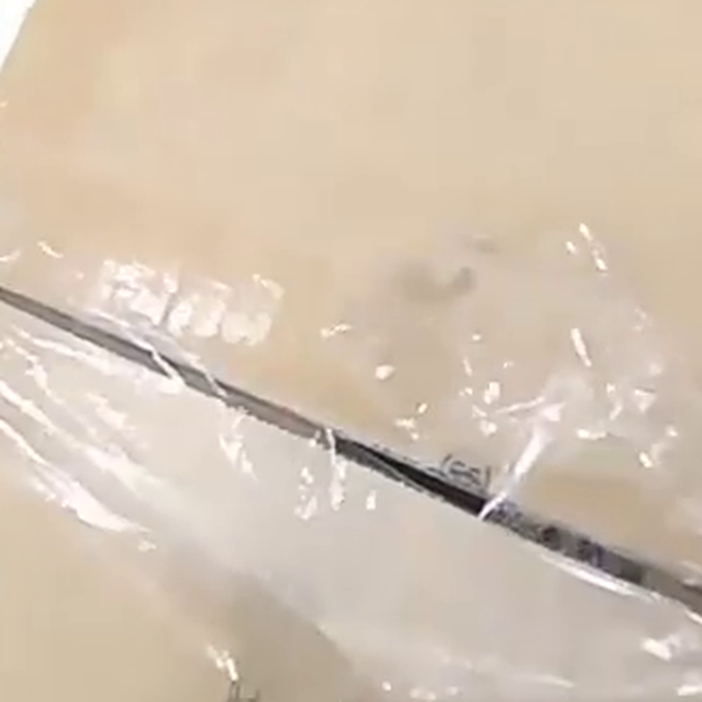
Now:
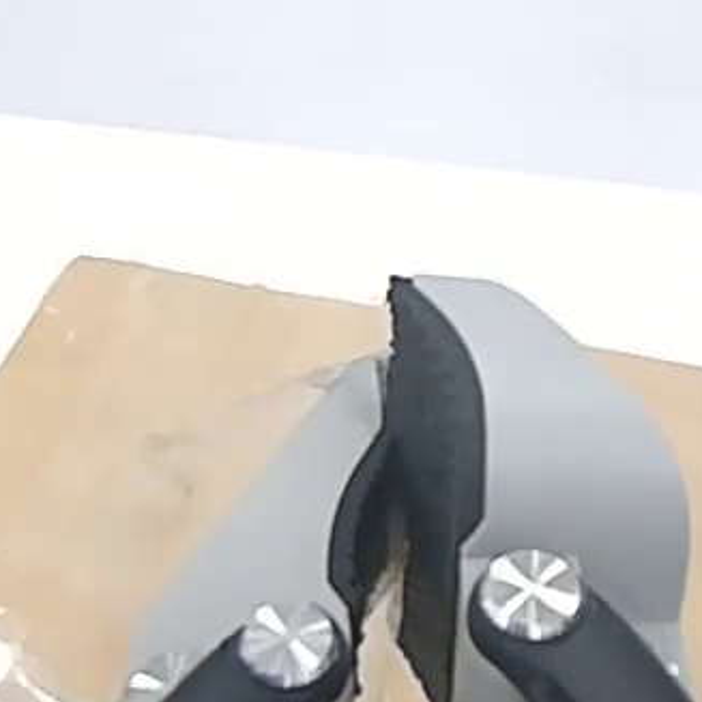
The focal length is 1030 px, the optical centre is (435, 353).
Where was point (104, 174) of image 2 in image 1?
out of view
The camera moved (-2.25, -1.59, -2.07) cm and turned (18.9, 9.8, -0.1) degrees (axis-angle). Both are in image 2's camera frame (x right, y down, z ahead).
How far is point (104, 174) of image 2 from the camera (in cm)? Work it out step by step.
Match in image 1: out of view, so can't triangulate
Estimated depth ≈ 56.2 cm
